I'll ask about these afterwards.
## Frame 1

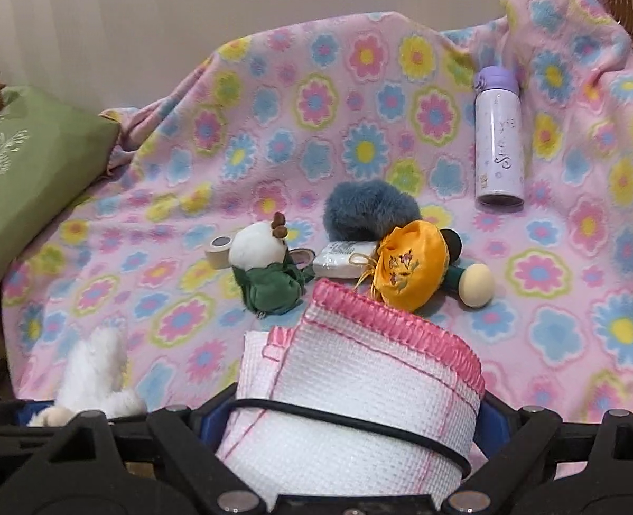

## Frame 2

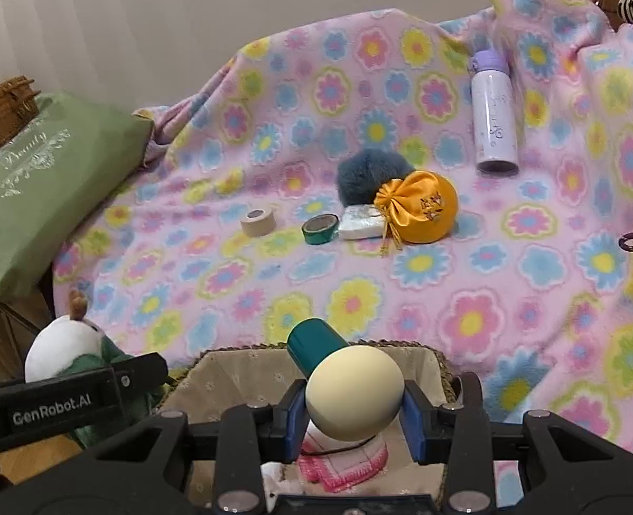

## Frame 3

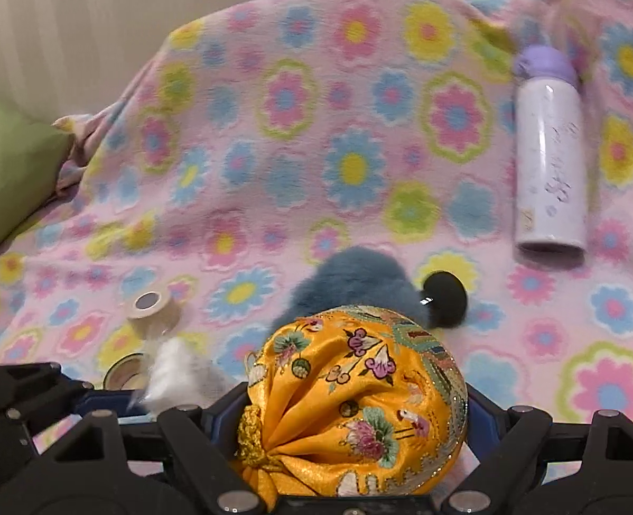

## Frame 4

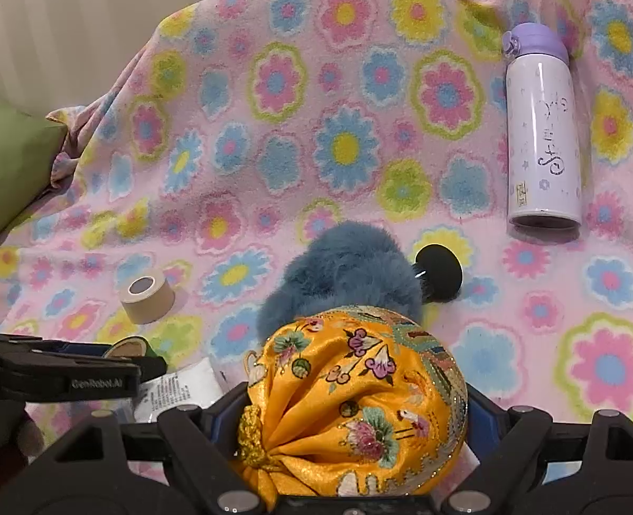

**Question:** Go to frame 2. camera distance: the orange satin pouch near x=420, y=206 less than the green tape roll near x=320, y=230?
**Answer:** yes

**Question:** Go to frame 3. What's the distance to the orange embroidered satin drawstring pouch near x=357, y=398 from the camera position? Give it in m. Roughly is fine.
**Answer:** 0.10

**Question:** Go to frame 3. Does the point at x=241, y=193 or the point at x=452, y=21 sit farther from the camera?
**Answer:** point at x=241, y=193

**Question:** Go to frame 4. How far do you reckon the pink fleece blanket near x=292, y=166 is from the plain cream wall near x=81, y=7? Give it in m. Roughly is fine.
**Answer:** 0.45

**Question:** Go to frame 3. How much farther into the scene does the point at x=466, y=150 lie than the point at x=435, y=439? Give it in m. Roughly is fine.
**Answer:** 0.23

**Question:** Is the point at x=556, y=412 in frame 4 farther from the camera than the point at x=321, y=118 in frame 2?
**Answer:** no

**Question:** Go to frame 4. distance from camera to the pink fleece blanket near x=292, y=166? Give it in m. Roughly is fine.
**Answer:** 0.38

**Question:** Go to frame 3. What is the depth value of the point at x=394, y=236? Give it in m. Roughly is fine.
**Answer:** 0.36

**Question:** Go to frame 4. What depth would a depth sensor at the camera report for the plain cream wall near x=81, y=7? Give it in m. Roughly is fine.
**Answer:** 0.43

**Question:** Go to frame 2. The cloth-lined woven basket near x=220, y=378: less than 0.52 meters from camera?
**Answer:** yes

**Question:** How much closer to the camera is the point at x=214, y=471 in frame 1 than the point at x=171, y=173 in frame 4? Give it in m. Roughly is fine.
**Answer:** 0.36

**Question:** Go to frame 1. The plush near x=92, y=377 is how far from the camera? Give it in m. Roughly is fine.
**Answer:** 0.18

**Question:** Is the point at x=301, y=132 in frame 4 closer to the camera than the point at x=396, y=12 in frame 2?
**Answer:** yes

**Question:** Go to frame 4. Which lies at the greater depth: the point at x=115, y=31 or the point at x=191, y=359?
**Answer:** point at x=115, y=31

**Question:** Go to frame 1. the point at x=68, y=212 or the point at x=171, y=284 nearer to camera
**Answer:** point at x=171, y=284

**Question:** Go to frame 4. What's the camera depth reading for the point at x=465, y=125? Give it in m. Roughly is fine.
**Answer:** 0.32

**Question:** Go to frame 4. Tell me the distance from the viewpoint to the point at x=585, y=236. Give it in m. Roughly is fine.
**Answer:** 0.26

